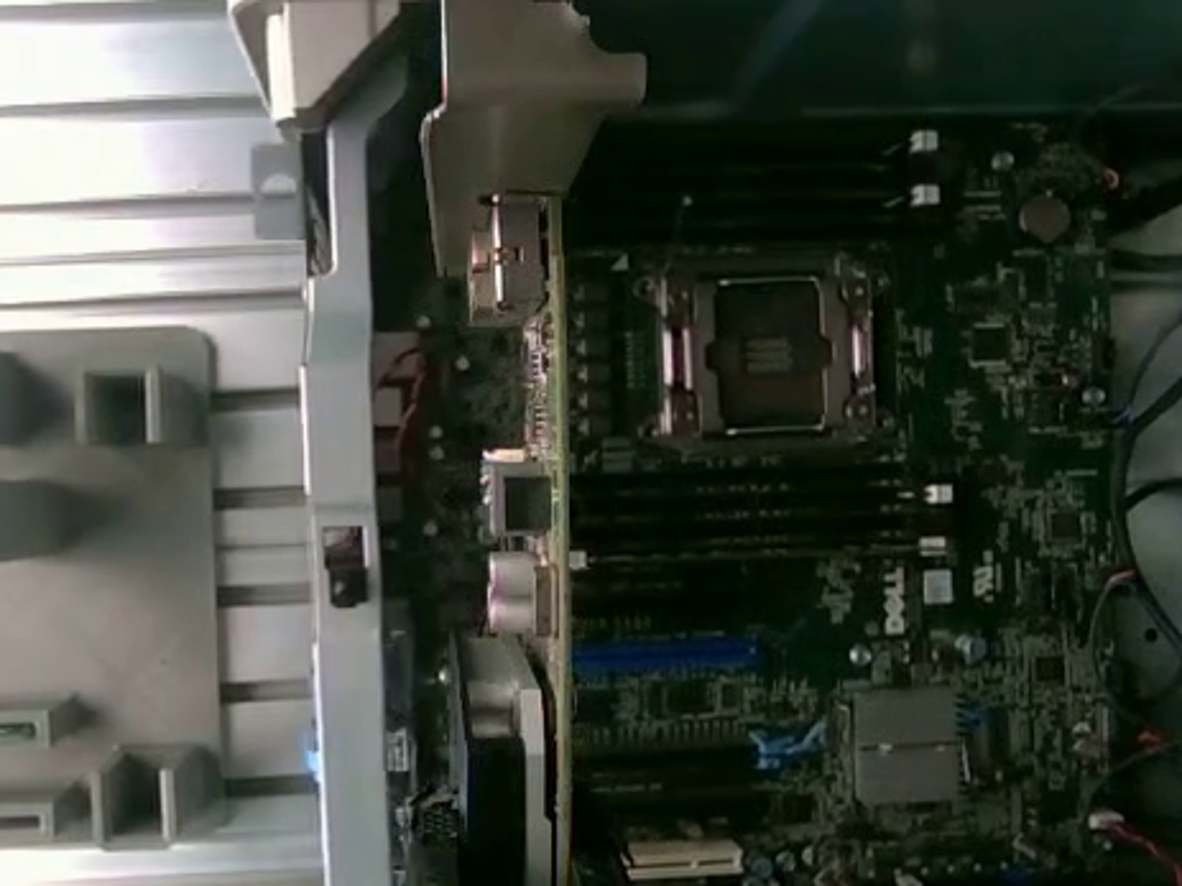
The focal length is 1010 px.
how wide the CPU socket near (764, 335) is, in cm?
8.3 cm
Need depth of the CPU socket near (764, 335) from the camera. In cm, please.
39.4 cm
